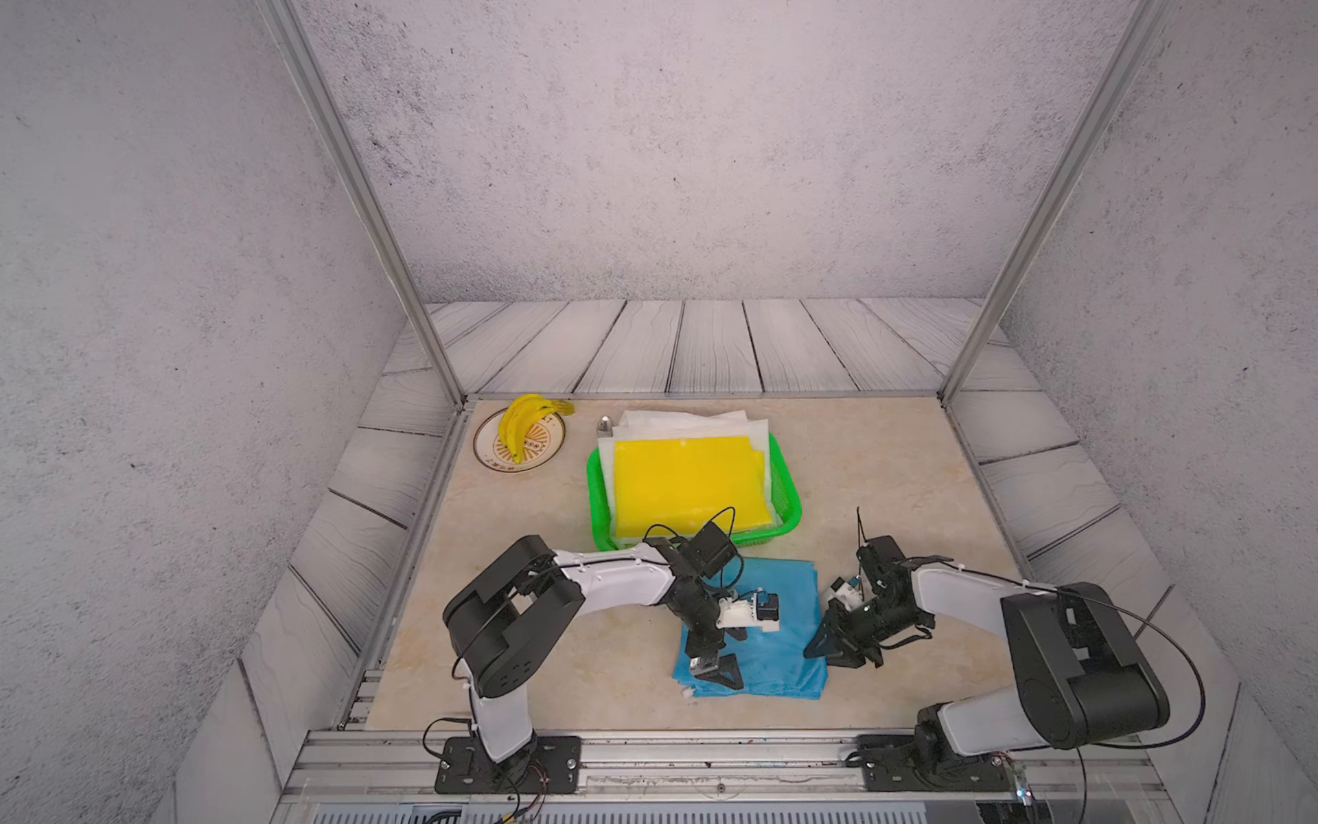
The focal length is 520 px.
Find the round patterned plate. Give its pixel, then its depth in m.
(544, 440), 1.146 m
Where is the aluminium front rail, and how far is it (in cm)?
(817, 772), 74.3 cm
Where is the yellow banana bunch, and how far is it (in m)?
(522, 410), 1.124 m
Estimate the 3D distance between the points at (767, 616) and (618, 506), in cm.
32.9
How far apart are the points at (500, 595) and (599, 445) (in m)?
0.495
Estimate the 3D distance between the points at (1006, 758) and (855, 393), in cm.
76.7
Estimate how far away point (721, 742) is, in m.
0.777
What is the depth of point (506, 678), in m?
0.474
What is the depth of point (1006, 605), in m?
0.493
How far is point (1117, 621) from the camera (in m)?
0.468
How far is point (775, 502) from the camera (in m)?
0.996
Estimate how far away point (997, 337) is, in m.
1.090
